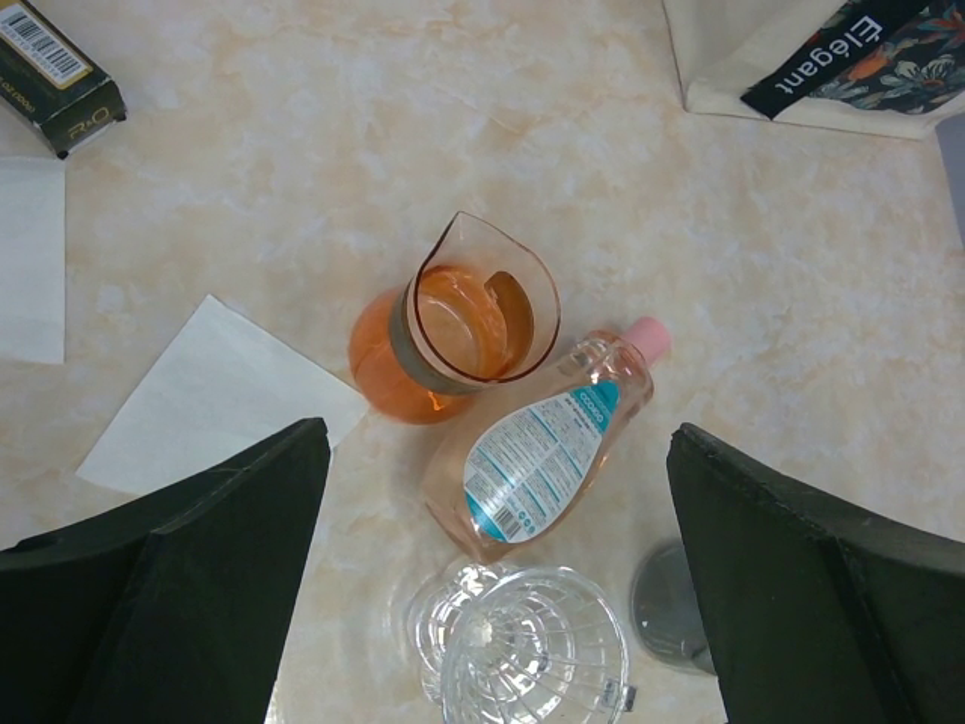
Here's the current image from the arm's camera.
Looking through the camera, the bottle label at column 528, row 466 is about 34.5 centimeters away.
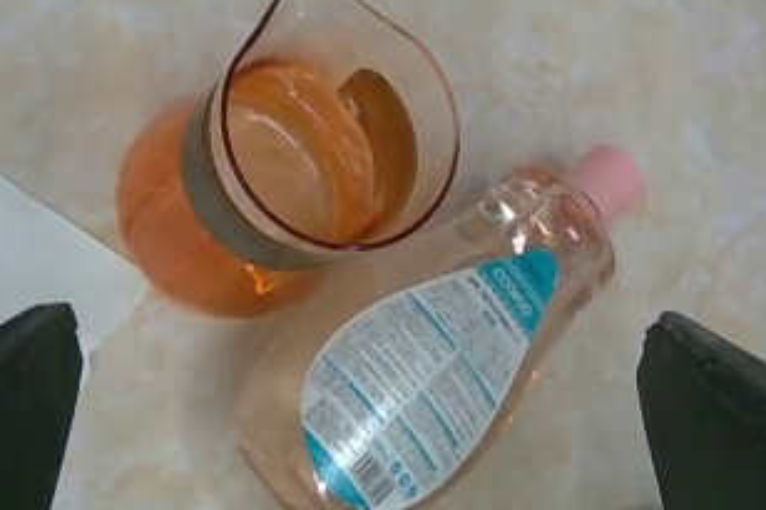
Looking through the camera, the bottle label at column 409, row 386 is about 34.9 centimeters away.
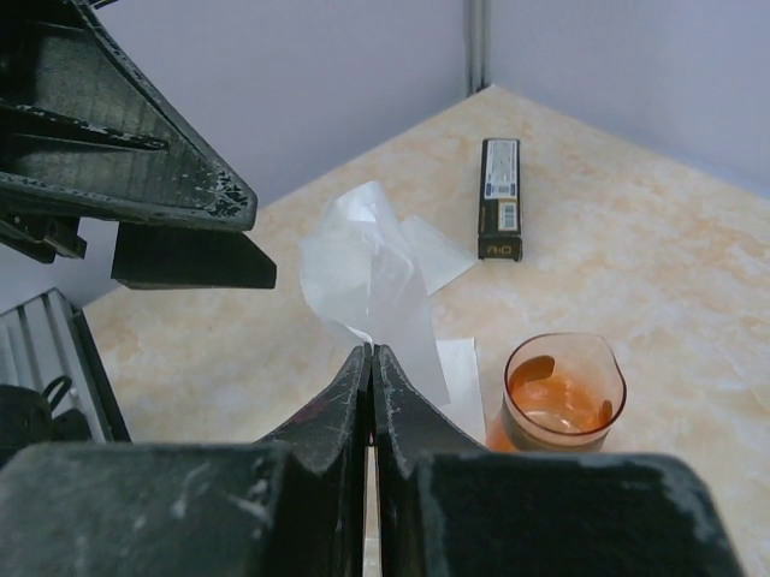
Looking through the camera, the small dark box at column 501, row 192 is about 54.4 centimeters away.
